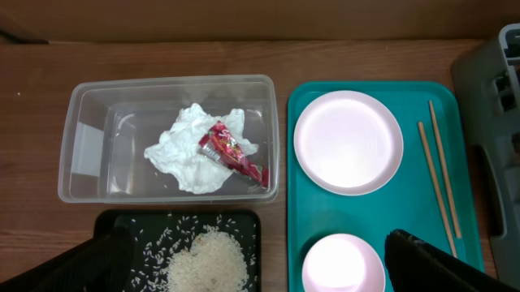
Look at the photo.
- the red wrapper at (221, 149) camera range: 428 mm
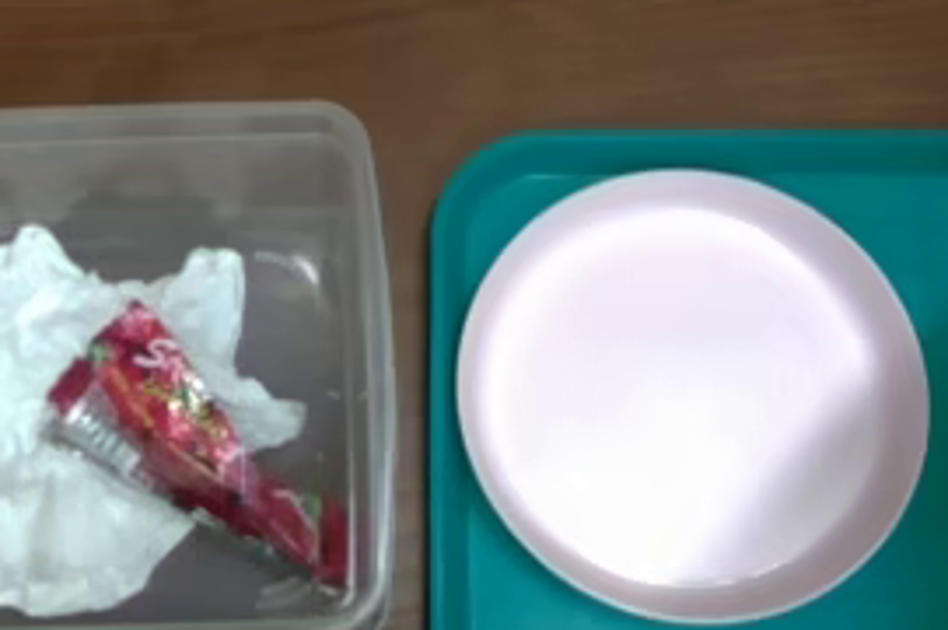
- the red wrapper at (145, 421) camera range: 428 mm
